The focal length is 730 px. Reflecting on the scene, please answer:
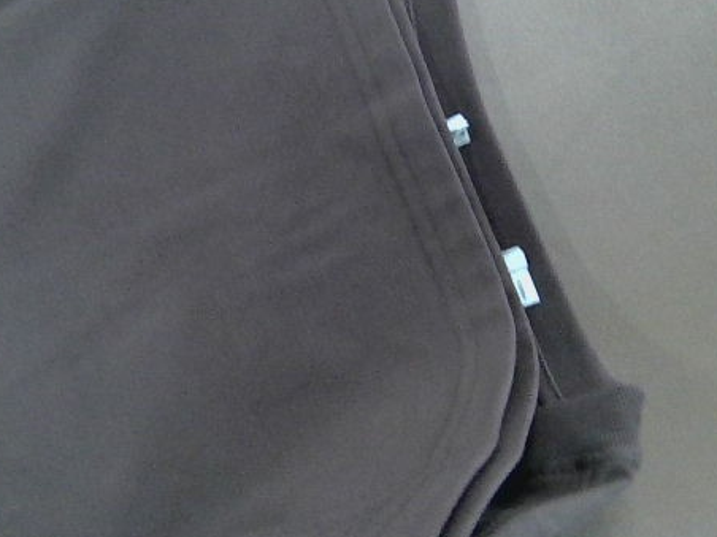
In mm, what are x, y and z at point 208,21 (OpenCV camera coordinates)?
(-56, -92, 271)

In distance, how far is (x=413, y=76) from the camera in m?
0.26

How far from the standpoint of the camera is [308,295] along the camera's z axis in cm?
26.1

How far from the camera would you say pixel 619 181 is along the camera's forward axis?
24.5 centimetres

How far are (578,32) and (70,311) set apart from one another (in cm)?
20.8

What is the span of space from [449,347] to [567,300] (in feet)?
0.14

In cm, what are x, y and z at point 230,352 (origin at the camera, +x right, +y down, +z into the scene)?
(-4.7, 3.1, 26.5)

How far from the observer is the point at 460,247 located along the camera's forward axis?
251 millimetres

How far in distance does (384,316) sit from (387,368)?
0.71 inches

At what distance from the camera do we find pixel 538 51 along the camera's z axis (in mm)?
251

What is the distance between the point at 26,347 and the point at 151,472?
7.0 centimetres

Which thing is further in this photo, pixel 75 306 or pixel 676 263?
pixel 75 306

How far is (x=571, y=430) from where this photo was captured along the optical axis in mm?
236

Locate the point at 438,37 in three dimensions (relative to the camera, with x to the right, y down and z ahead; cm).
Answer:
(2.7, -8.0, 25.6)

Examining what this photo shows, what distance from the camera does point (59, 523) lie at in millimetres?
272

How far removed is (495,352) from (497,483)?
0.04 meters

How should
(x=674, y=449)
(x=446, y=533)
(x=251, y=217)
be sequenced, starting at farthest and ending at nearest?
(x=251, y=217)
(x=674, y=449)
(x=446, y=533)

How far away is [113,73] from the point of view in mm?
277

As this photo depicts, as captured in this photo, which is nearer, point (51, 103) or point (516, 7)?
point (516, 7)

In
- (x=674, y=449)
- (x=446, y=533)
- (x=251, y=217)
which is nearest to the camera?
(x=446, y=533)

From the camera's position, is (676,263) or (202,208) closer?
(676,263)

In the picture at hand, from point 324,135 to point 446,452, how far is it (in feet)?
0.38

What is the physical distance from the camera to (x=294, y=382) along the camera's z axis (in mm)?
260
